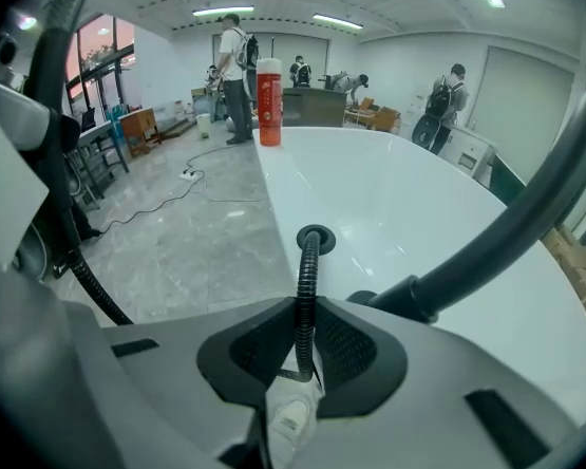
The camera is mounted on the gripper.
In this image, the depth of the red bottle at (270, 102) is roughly 31 cm.
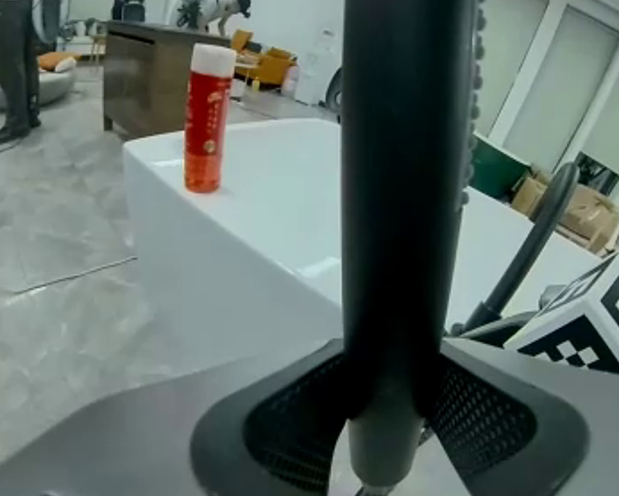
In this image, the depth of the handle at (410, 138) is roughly 6 cm.
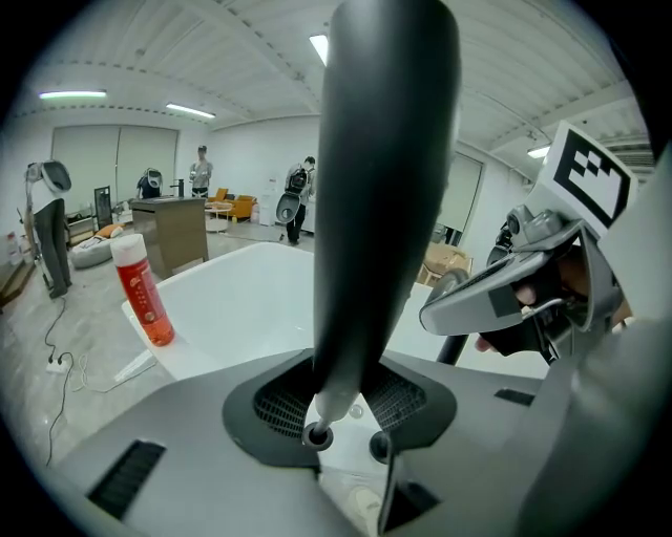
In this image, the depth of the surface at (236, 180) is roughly 351 cm.
